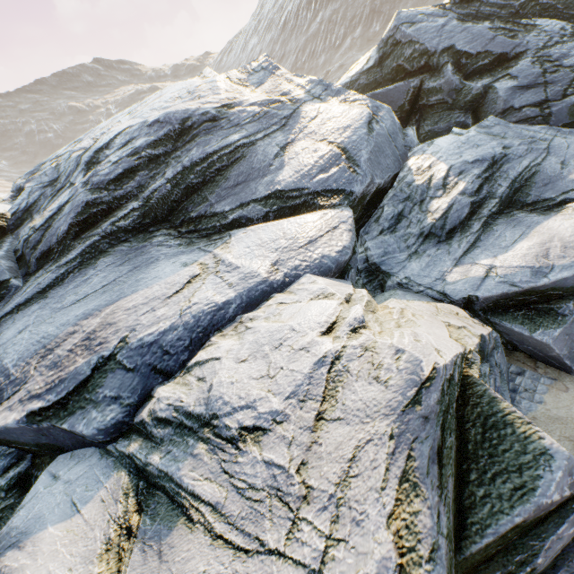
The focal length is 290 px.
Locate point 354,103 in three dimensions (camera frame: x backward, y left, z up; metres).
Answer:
(-9.43, -2.22, 6.03)

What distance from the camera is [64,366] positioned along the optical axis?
5.33 m

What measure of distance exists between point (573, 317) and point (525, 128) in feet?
20.2

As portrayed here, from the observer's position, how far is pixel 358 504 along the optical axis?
7.77 ft

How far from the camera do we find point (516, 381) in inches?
232

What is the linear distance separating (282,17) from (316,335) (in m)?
104

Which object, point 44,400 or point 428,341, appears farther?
point 44,400

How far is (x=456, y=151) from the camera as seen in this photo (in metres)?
8.54

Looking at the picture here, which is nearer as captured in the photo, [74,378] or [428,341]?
[428,341]

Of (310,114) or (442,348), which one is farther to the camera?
(310,114)

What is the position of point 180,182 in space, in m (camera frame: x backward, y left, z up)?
(-8.98, 3.32, 3.27)

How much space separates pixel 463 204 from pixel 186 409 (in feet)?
25.3

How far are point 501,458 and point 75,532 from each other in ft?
17.4

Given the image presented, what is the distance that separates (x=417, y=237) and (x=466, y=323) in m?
3.21

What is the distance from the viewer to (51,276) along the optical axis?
8141mm

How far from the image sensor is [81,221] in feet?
28.4

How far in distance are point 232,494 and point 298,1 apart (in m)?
103

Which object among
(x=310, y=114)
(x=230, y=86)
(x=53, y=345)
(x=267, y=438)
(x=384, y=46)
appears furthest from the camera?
(x=384, y=46)

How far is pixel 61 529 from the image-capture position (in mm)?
3932

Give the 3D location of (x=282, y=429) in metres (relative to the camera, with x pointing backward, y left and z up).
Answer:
(-3.12, 0.04, -1.54)

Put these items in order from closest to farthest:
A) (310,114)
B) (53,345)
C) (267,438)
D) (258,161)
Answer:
(267,438)
(53,345)
(258,161)
(310,114)

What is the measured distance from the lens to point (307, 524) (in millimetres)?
2436

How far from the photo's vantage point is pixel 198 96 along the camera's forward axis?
11141 millimetres
